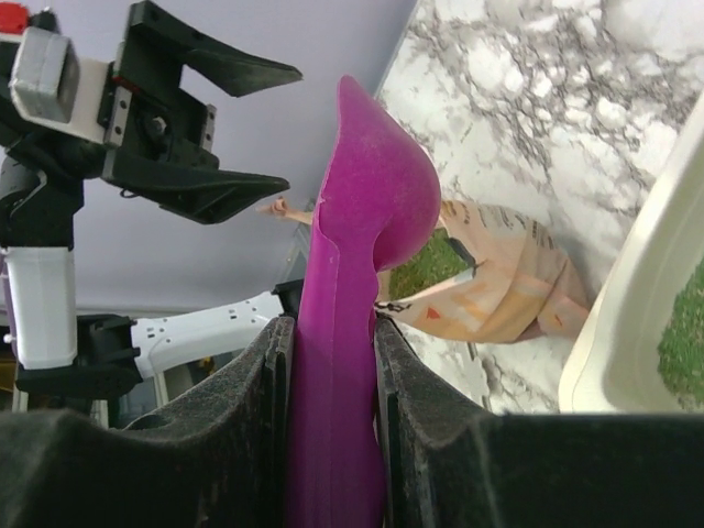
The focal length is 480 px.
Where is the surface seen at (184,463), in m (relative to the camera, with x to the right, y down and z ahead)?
(-0.017, 0.021, 0.049)

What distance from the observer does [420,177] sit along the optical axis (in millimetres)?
176

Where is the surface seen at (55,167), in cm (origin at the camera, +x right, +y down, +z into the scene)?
(-25.0, -8.1, 40.1)

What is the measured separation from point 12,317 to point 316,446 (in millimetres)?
494

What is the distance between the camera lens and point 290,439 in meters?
0.11

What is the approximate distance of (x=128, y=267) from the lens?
2.812 ft

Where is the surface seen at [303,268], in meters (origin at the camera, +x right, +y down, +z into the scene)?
(-0.095, 0.010, 0.929)

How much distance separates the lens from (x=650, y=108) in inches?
16.73

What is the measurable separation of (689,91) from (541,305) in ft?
0.71

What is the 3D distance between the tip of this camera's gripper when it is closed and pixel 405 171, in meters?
0.06

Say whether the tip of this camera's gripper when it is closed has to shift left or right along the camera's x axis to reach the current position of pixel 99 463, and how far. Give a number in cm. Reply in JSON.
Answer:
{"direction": "left", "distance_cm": 1.6}

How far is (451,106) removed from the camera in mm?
636

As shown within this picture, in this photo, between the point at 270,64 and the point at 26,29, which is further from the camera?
the point at 270,64

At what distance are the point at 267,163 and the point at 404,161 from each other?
699mm

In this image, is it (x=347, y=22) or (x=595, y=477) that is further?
(x=347, y=22)

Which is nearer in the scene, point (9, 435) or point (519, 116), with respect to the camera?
point (9, 435)

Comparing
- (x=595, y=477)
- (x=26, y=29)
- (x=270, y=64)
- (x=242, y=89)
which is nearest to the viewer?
(x=595, y=477)

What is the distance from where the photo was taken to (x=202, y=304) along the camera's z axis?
0.98 metres

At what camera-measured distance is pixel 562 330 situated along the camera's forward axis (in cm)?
45.0

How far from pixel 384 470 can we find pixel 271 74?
341 mm

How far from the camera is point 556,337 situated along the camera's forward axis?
0.48 metres

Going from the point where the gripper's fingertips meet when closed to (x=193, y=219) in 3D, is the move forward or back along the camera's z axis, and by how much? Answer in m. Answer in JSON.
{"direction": "forward", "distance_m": 0.229}

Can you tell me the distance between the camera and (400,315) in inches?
16.95

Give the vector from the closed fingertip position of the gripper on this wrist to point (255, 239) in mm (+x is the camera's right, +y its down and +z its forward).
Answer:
(-184, -68, 789)

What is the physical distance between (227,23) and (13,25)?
1.448ft

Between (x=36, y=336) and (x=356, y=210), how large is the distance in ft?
1.54

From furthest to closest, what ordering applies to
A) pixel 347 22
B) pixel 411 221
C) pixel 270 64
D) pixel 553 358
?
pixel 347 22 → pixel 553 358 → pixel 270 64 → pixel 411 221
